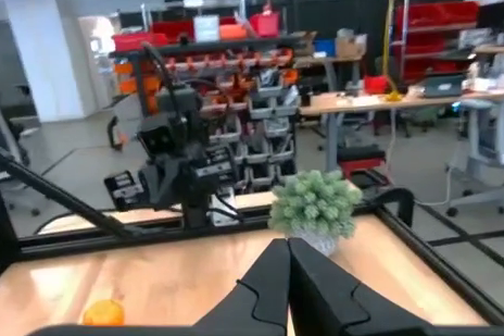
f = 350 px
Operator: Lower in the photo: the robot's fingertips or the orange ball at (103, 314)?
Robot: The orange ball at (103, 314) is lower in the photo.
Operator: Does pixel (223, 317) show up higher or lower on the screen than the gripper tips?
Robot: In the frame, pixel (223, 317) appears lower than the gripper tips.
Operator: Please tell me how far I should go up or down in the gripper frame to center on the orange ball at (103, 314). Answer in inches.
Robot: Move 10.0 inches down.
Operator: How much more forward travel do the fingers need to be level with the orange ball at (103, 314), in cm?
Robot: The orange ball at (103, 314): 27.3 centimetres.
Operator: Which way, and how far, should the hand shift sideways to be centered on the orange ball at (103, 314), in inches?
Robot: My estimate is 8.0 inches left.
